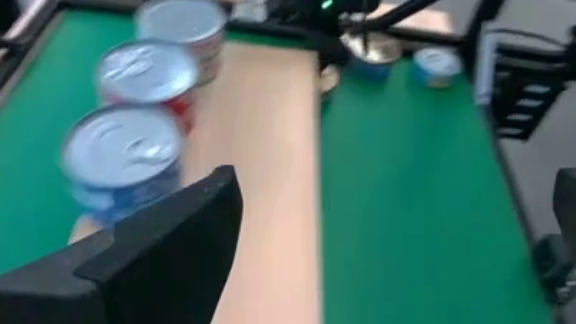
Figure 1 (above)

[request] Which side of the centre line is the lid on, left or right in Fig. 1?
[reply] left
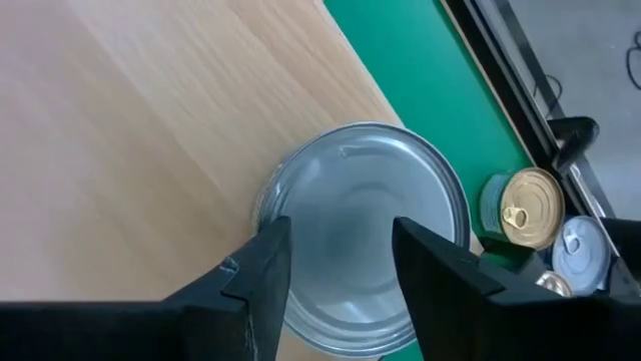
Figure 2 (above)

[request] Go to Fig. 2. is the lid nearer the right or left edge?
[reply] right
